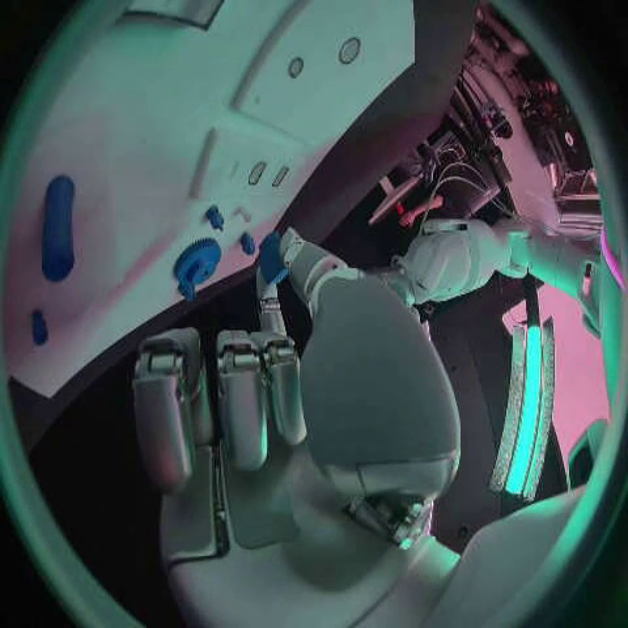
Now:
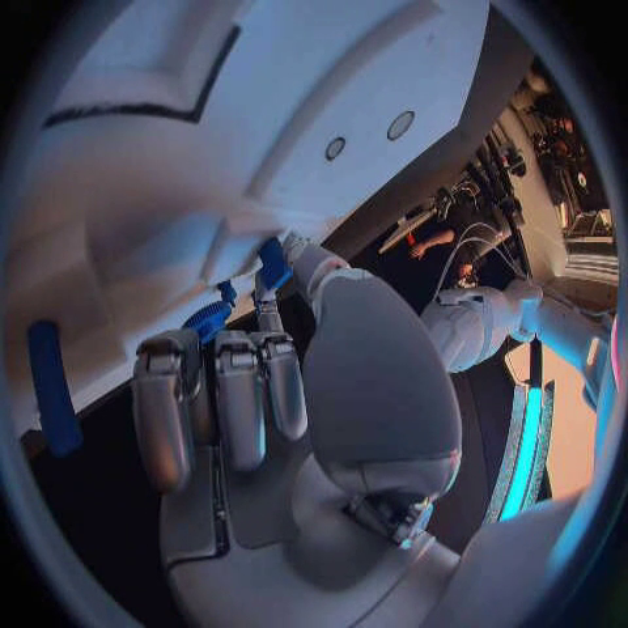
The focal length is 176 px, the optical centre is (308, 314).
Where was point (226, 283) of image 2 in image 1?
[215, 207]
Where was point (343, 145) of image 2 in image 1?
[302, 65]
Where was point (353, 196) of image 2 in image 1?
[325, 126]
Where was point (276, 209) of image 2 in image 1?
[254, 124]
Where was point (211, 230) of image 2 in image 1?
[201, 140]
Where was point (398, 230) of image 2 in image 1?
[386, 199]
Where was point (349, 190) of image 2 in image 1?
[319, 116]
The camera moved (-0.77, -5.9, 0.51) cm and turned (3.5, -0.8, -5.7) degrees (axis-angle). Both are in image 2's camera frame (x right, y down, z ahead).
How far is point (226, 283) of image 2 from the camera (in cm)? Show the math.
In image 1: (215, 207)
Lens distortion: too large to triangulate
Estimated depth: about 14.9 cm
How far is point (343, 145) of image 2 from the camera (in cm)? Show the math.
In image 1: (302, 65)
Lens distortion: too large to triangulate
Estimated depth: about 7.7 cm
